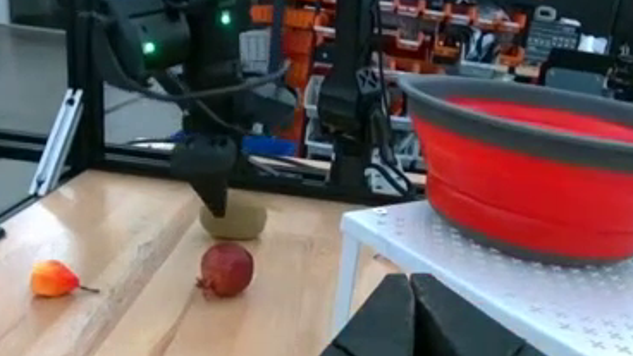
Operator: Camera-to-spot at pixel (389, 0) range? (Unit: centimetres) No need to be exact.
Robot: roughly 226cm
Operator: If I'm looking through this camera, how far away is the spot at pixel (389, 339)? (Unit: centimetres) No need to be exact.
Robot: roughly 7cm
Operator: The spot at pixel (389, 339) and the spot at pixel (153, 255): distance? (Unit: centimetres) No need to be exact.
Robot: roughly 52cm
